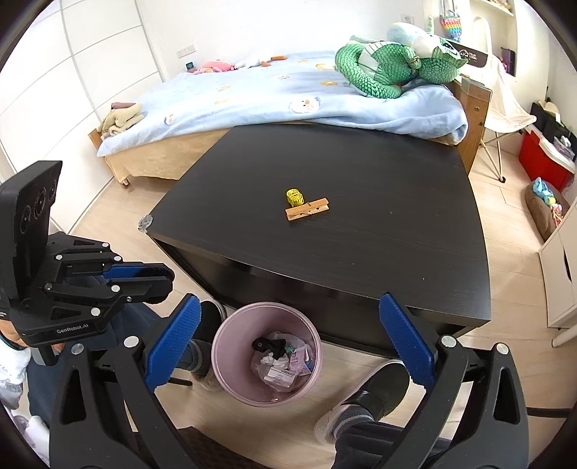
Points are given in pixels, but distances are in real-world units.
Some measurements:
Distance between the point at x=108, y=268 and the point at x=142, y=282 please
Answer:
39 millimeters
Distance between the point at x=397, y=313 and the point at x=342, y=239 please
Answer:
189 millimeters
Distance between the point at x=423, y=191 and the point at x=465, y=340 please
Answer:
496 millimeters
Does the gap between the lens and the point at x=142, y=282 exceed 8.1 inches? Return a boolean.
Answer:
false
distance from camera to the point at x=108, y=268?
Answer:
139 millimeters
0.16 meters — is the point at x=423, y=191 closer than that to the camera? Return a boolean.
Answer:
false
